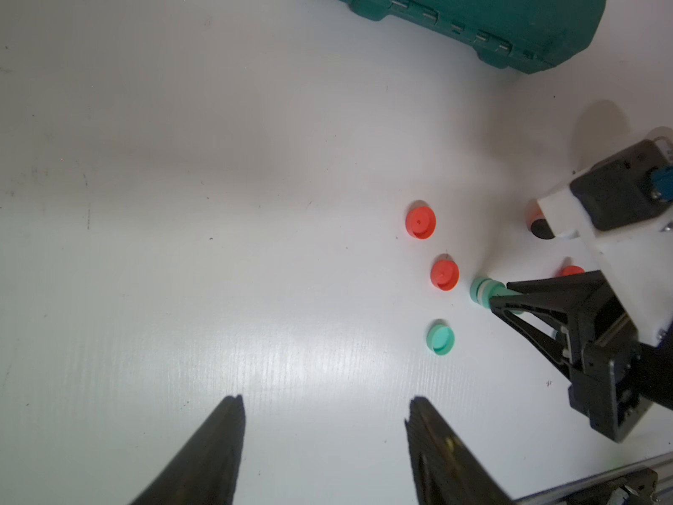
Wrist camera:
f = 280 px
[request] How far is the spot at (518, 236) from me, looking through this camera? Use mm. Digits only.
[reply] 297
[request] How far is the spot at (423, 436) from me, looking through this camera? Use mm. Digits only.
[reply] 82
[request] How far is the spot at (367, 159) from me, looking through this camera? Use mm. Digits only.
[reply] 227
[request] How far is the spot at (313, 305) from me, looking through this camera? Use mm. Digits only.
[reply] 225
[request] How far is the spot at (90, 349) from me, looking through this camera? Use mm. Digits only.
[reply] 174
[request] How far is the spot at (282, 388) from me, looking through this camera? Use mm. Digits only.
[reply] 223
